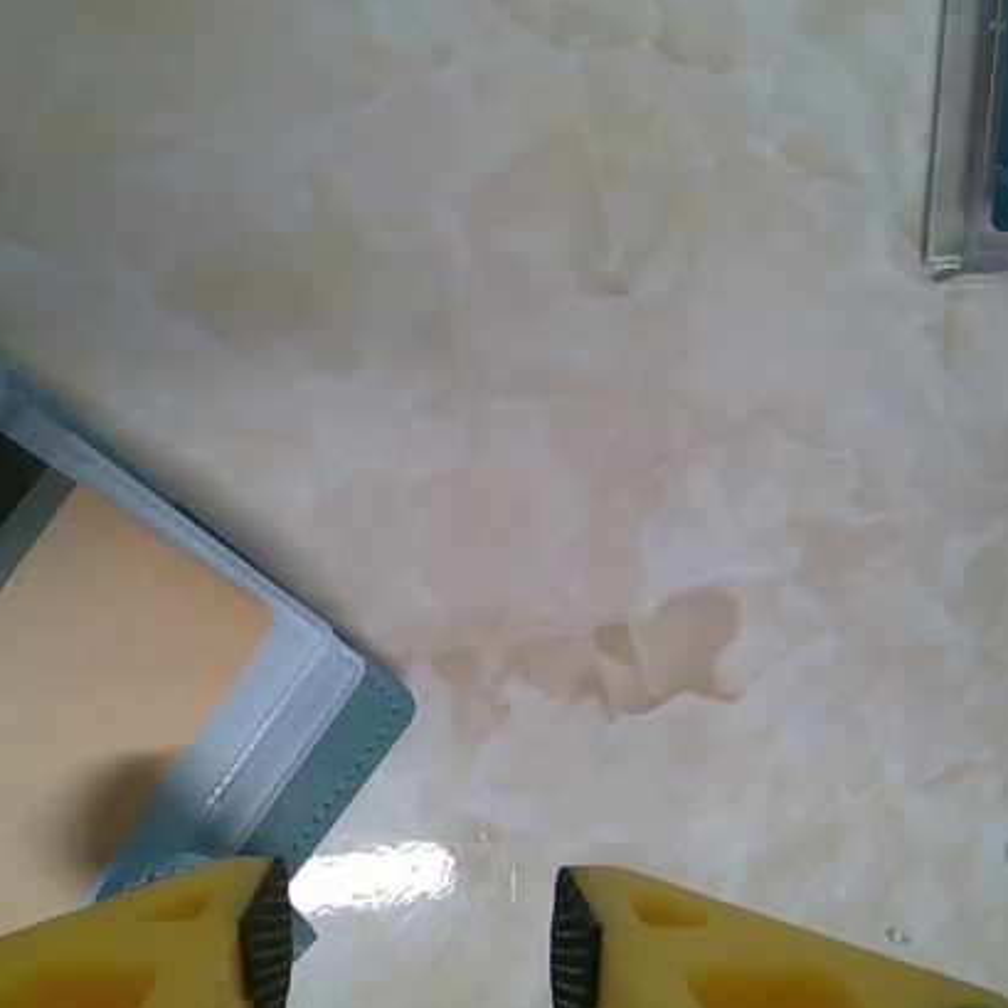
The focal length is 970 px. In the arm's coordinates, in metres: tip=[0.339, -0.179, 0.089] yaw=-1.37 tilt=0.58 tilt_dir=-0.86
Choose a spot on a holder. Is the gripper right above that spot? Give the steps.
Holder: at (358, 708)
Going straight down, the gripper lands at: (219, 713)
Gap right in the picture: about 0.026 m
Gap up in the picture: about -0.005 m
Picture right, in the arm's axes = (cos(yaw), sin(yaw)) = (cos(-1.37), sin(-1.37)) = (0.199, -0.980)
Picture up, in the arm's axes = (-sin(yaw), cos(yaw)) = (0.980, 0.199)
Move = gap right * picture right + gap up * picture up = 0.026 * (0.199, -0.980) + (-0.005) * (0.980, 0.199) = (0.000, -0.026) m
New position = tip + move = (0.339, -0.179) + (0.000, -0.026) = (0.339, -0.205) m
Length of the move = sqrt(0.000^2 + (-0.026)^2) = 0.026 m
Lined up (within 0.02 m)? 0.026 >= 0.02, so no
